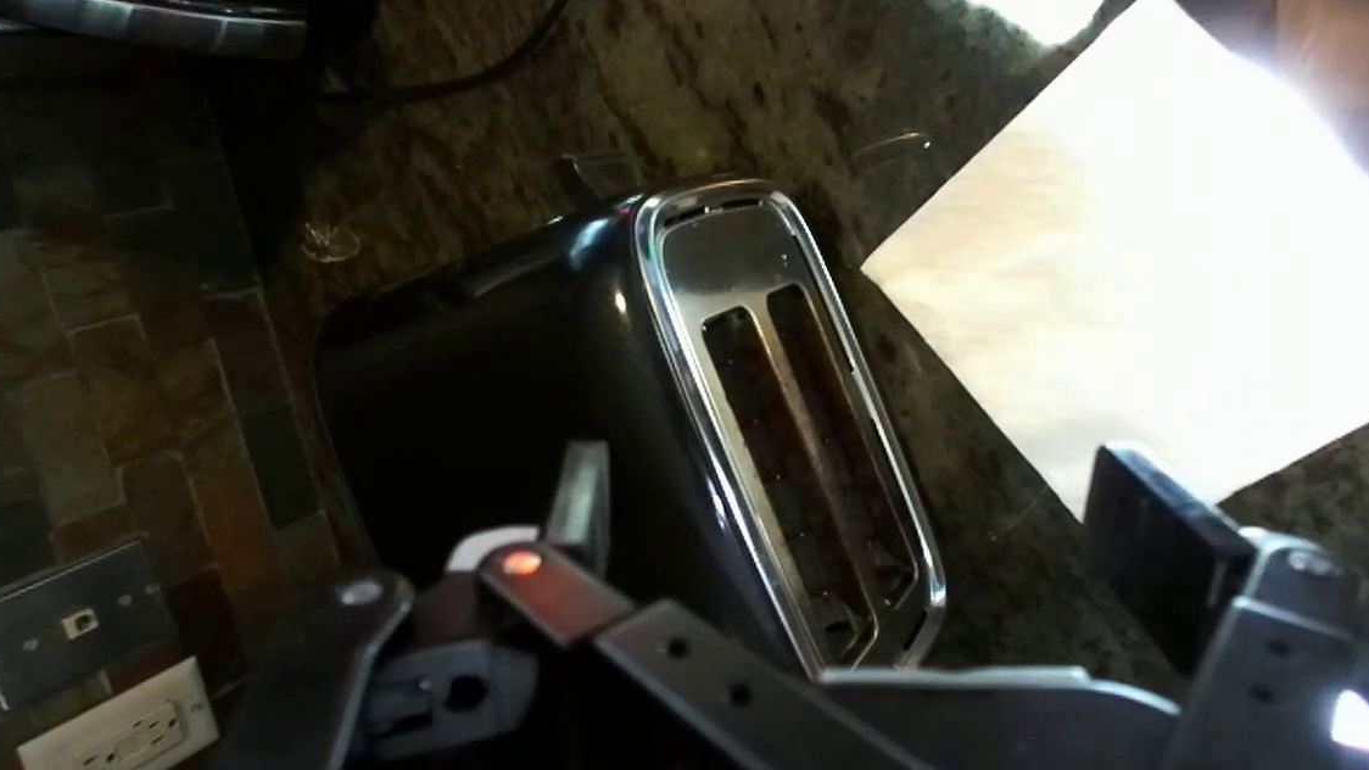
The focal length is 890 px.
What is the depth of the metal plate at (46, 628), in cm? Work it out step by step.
True size: about 8.0 cm
Opposite edges: (44, 572), (85, 674)
Apparent size = sqrt((85 - 44)^2 + (674 - 572)^2) = 110 px
Distance from the camera = focal length * true size / apparent size = 890 * 8.0 / 110 = 64.7 cm
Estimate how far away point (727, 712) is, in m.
0.08
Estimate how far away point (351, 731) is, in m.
0.09
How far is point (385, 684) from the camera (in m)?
0.10
